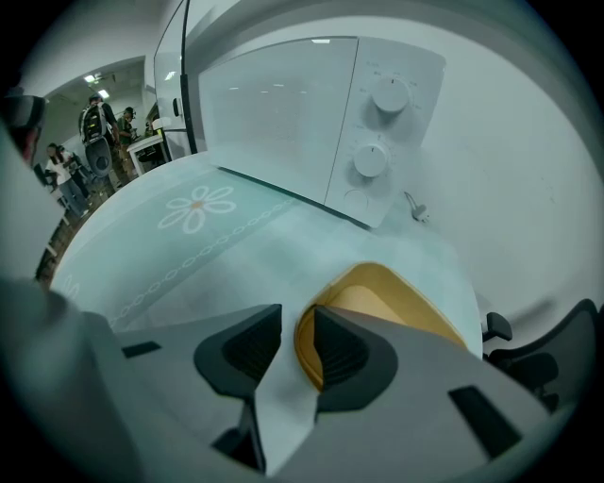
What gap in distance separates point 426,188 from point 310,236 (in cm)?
46.1

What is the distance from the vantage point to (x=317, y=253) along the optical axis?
0.613ft

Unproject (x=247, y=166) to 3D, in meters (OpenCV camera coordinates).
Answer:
(-0.115, -0.153, 0.274)

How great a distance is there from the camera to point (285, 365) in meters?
0.099

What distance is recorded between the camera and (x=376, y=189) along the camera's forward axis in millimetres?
169

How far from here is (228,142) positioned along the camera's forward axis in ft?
0.844

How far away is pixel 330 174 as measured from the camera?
7.65 inches

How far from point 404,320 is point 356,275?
0.083 metres

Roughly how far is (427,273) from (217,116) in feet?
1.626

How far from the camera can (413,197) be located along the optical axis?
0.413 metres

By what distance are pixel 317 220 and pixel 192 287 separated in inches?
7.81

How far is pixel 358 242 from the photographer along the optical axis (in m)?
0.207

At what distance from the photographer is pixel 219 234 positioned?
191 millimetres

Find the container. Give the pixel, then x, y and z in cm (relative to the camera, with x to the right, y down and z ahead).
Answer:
[396, 296], at (10.1, 6.2, 12.9)

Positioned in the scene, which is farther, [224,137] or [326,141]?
[224,137]

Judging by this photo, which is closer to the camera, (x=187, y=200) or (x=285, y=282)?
(x=285, y=282)

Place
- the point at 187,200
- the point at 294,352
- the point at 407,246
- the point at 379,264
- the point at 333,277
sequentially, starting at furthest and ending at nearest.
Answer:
the point at 187,200 > the point at 407,246 > the point at 333,277 > the point at 379,264 > the point at 294,352

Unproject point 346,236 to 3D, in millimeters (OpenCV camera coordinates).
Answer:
(69, -3, 214)
